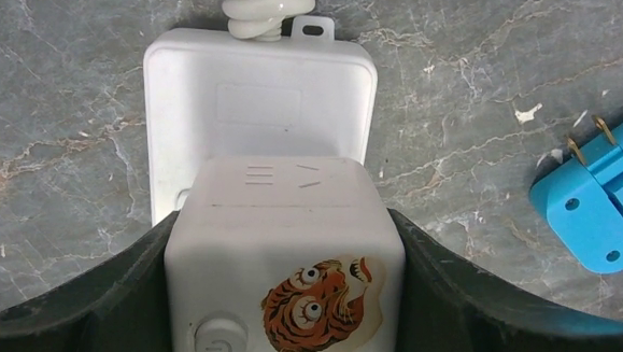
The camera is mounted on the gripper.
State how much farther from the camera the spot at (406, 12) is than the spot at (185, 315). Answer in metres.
Approximately 0.066 metres.

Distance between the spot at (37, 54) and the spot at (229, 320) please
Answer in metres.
Roughly 0.137 metres.

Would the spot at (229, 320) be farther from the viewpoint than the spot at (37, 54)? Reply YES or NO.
NO

